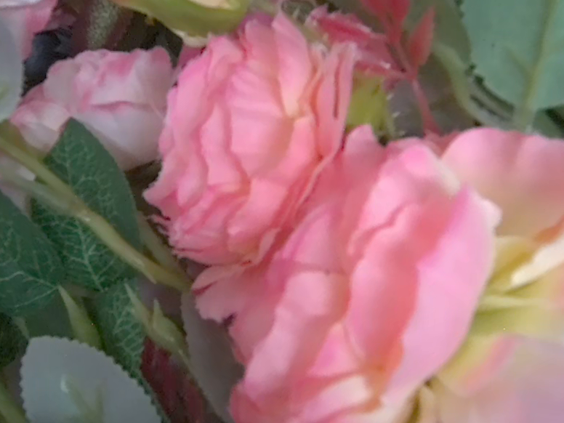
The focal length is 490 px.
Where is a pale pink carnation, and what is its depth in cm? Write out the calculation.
Position in the image: (261, 95)
Edge pixels: (194, 259), (296, 26)
Span in pixels = sqrt((296 - 194)**2 + (259 - 26)**2) = 254 px
Physical span ~ 4.7 cm
Depth = focal length * physical span / span in pixels = 490 * 4.7 / 254 = 9.1 cm
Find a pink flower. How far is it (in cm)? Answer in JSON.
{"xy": [106, 89], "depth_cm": 11.9}
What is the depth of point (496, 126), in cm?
9.0
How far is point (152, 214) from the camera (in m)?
0.11
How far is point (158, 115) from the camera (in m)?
0.12
